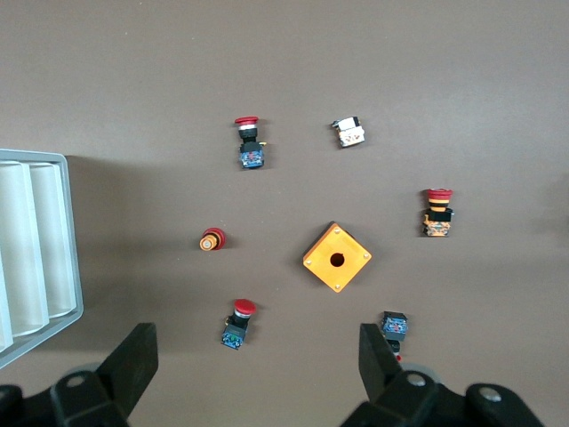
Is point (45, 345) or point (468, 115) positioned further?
point (45, 345)

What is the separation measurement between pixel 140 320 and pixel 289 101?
0.455 meters

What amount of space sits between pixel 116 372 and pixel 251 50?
528 millimetres

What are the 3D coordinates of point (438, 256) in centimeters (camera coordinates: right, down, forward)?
(25.2, 6.5, 57.1)

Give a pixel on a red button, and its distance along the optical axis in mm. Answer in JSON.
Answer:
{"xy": [236, 323], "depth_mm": 573}

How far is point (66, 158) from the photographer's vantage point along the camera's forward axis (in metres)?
0.573

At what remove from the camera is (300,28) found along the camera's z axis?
20.95 inches

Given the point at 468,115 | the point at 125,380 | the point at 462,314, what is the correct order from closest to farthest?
the point at 125,380, the point at 468,115, the point at 462,314

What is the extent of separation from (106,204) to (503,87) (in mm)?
670

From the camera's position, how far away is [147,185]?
57.4cm

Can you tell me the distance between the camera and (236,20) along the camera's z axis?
0.534 m

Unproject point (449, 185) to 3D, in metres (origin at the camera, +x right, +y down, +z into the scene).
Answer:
(0.263, -0.051, 0.555)

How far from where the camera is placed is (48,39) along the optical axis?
1.801ft

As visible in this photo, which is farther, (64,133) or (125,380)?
(64,133)

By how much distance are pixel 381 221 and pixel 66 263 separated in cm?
53.1

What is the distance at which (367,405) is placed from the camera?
0.088 metres

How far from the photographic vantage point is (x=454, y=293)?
578 millimetres

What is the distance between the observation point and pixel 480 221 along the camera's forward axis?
0.560 metres
